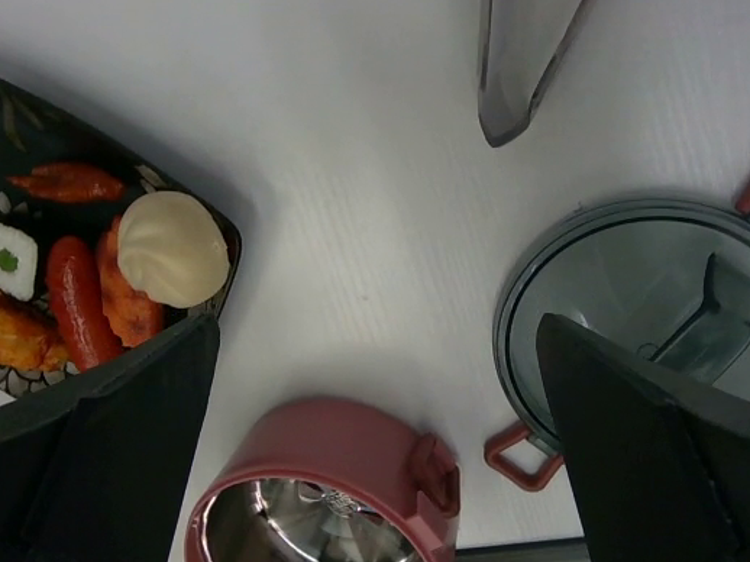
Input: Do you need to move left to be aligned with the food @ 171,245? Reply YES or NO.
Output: YES.
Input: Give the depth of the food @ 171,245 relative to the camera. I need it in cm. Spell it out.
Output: Twenty-six centimetres.
